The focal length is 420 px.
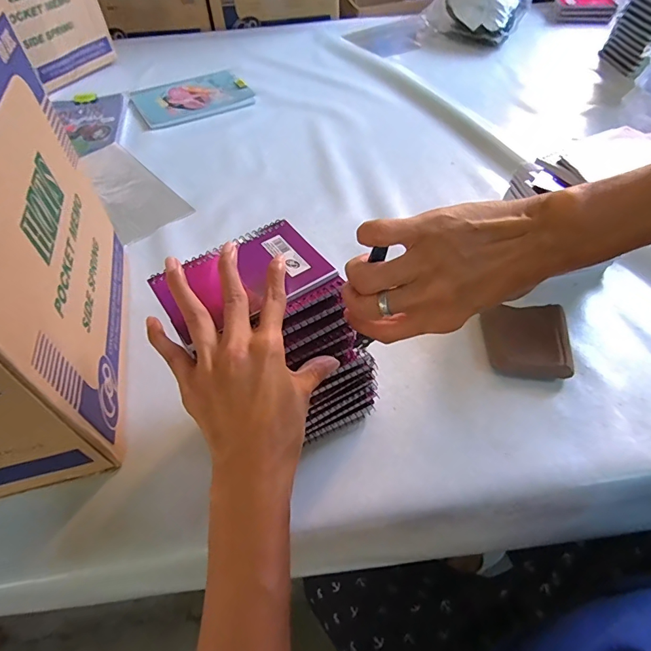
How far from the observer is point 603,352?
45.3 cm

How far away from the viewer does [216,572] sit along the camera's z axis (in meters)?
0.229

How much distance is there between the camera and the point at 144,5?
108.9 centimetres

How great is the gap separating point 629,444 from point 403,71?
86.3cm

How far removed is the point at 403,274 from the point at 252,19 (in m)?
1.238

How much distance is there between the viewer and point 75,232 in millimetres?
394

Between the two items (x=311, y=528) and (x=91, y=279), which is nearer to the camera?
(x=311, y=528)

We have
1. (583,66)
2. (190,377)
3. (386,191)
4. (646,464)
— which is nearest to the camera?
(190,377)

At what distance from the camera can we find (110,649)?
0.943 metres

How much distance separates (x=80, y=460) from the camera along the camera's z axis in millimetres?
351

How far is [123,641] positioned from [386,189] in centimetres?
113.8

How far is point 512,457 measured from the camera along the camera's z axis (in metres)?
0.382

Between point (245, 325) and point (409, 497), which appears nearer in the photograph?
point (245, 325)

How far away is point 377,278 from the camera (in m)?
0.255

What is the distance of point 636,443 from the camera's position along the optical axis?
387 mm

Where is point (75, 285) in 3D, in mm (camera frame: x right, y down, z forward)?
(-220, -35, 370)

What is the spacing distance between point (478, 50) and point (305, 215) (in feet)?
2.419

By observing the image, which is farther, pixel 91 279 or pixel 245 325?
pixel 91 279

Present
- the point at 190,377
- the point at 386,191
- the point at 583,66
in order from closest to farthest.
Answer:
the point at 190,377 < the point at 386,191 < the point at 583,66

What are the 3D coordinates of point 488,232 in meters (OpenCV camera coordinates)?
(0.094, -0.054, 0.244)

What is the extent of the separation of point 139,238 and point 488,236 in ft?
1.713

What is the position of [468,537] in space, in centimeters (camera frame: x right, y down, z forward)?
(13.3, 19.7, 39.1)

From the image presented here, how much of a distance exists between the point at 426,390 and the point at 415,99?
0.673m
